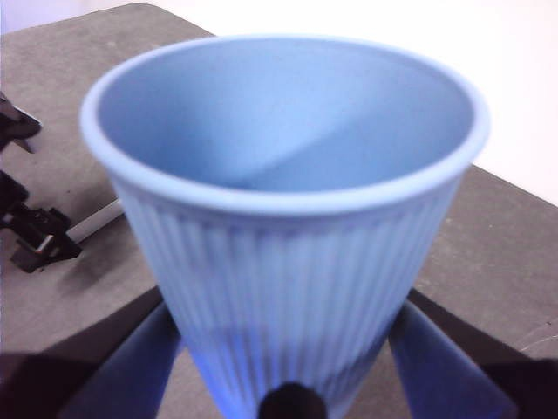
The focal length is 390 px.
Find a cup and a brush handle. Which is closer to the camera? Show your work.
Cup: at (288, 219), depth ≈ 5.4 cm
Brush handle: at (94, 221), depth ≈ 48.3 cm
Comparison: 5.4 < 48.3
Answer: cup
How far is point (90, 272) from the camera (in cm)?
44.1
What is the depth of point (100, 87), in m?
0.078
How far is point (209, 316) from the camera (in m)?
0.076
